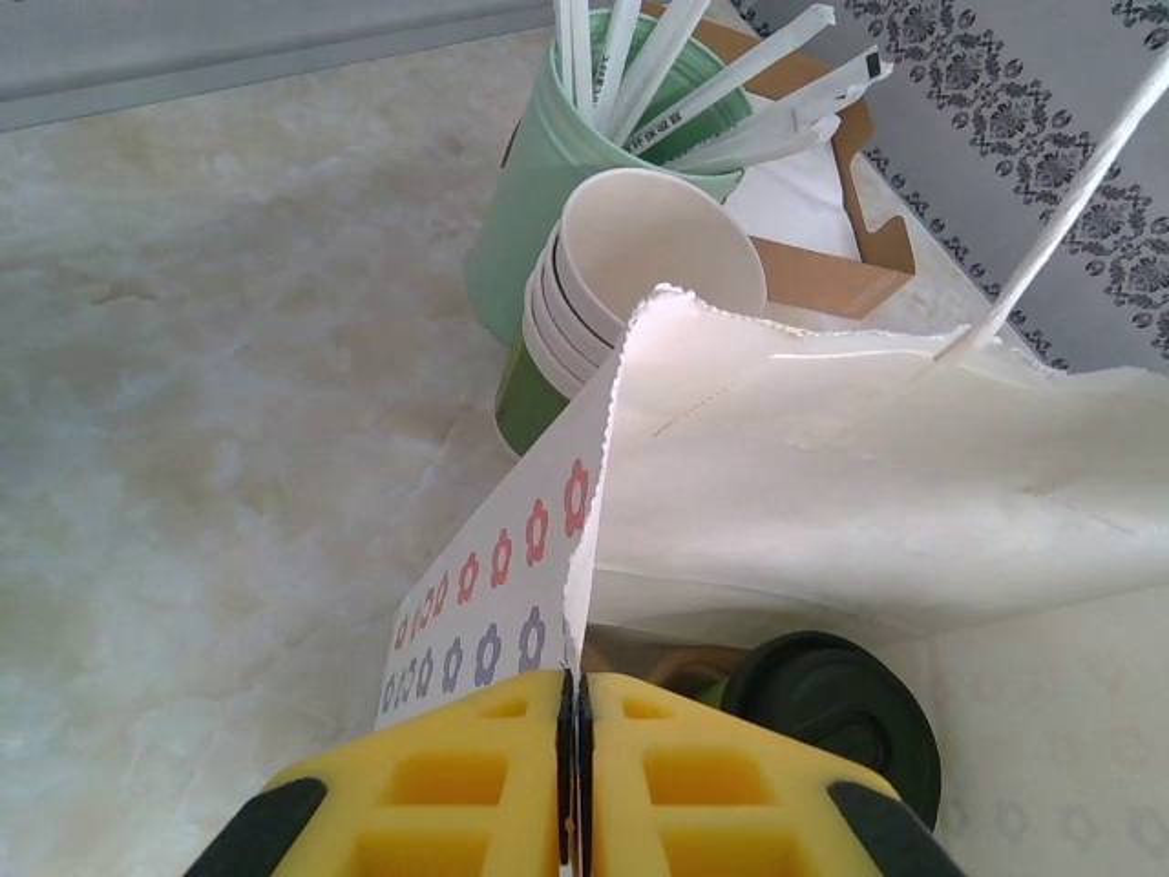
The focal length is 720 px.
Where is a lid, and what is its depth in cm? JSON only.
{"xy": [810, 686], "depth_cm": 26.0}
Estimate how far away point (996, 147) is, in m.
0.641
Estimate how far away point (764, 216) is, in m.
0.536
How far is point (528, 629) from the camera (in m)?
0.120
